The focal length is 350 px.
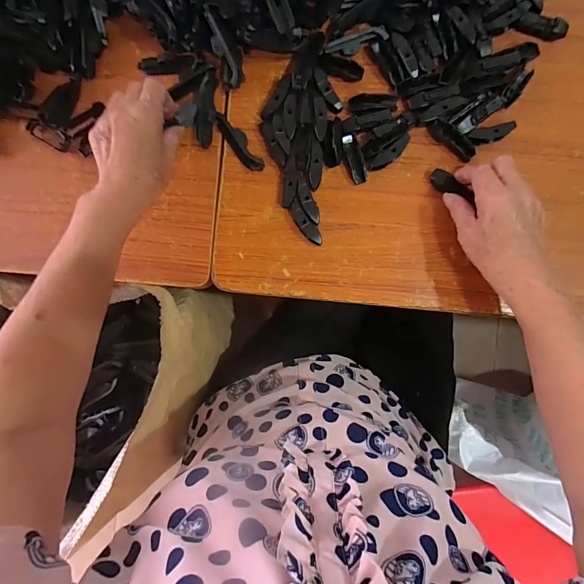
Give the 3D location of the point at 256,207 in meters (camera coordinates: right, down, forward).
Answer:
(-0.039, -0.093, 0.390)

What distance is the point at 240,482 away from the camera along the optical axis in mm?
265

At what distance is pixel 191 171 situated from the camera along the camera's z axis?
0.40 metres

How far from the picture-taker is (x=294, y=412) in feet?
1.16

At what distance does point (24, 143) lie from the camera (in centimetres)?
40.0

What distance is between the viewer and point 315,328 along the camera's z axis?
1.701ft

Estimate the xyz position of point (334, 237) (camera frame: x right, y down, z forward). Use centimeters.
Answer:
(4.7, -6.0, 38.7)

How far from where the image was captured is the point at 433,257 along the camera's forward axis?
382mm

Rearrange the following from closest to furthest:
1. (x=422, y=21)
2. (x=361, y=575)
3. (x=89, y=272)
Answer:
(x=361, y=575), (x=89, y=272), (x=422, y=21)

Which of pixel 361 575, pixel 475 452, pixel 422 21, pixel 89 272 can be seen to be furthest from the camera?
pixel 475 452

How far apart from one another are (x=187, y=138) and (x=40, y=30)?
0.632 feet

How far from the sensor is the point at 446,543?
249 millimetres

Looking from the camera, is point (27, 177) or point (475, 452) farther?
point (475, 452)

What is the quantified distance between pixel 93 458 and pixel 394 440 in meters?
0.38

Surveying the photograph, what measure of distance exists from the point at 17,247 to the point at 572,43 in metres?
0.66

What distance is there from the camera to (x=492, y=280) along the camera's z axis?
32.5 cm

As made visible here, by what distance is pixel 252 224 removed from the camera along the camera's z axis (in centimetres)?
39.0

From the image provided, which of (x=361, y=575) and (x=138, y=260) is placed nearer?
(x=361, y=575)

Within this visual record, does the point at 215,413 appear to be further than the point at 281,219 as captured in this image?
Yes

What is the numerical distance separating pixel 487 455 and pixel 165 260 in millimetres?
560

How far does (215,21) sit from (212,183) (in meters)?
0.16

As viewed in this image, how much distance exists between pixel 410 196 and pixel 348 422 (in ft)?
0.81

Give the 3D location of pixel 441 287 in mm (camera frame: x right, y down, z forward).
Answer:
(163, -5, 385)
